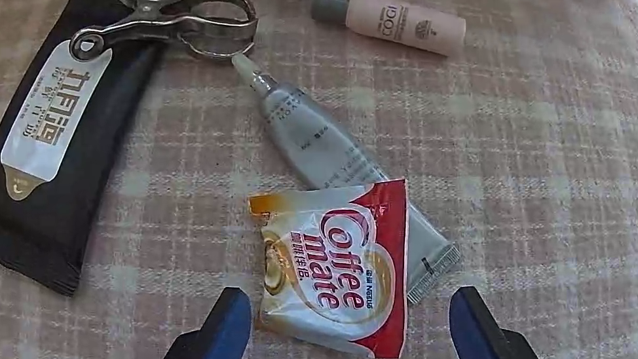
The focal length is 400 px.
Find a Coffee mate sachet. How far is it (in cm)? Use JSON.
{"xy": [335, 268], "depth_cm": 13.4}
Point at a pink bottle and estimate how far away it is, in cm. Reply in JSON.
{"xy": [397, 23], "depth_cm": 16.5}
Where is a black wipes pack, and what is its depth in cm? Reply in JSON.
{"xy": [56, 131], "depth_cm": 13.5}
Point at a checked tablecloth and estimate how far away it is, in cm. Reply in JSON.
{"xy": [554, 170], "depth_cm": 17.0}
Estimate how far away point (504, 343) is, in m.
0.083
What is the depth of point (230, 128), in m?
0.159
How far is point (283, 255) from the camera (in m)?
0.133
